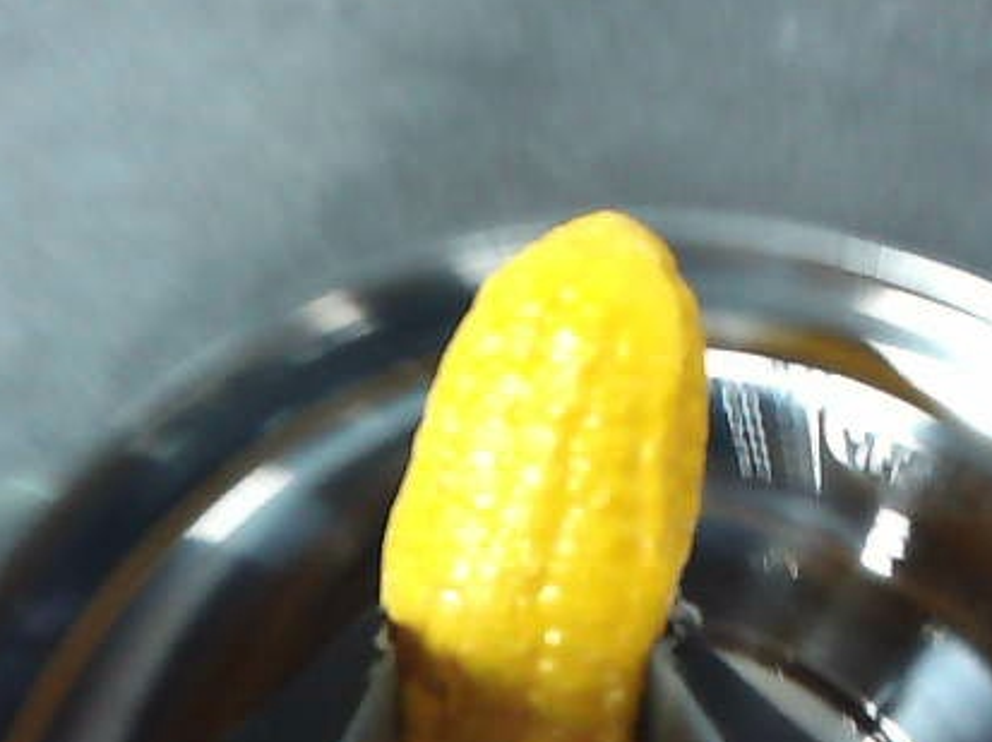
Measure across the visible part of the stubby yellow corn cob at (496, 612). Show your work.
Real size ~ 3.2 cm
Edge pixels: (381, 589), (654, 645)
Size in pixels = sqrt((654 - 381)**2 + (645 - 589)**2) = 279 px
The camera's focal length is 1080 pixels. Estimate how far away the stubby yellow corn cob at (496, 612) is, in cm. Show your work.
Distance from the camera = focal length * real size / size in pixels = 1080 * 3.2 / 279 = 12.4 cm
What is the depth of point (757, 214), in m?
0.334
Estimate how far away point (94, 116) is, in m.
0.432
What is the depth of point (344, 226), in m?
0.377
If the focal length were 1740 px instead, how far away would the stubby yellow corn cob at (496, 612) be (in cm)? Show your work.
Distance from the camera = focal length * real size / size in pixels = 1740 * 3.2 / 279 = 20.0 cm
